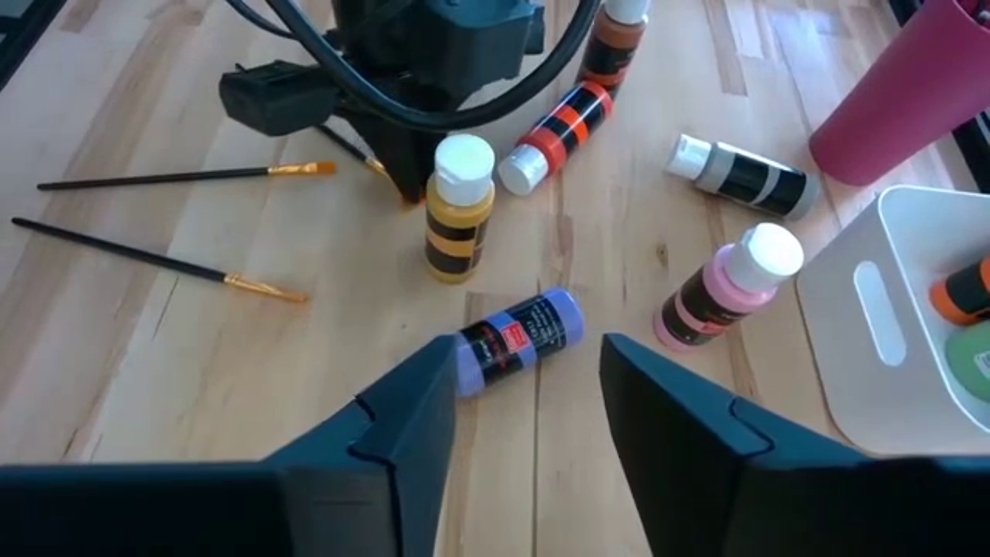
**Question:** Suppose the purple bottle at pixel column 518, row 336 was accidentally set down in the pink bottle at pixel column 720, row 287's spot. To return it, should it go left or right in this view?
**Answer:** Left

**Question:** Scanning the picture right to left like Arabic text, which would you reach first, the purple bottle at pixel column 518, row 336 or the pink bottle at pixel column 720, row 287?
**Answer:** The pink bottle

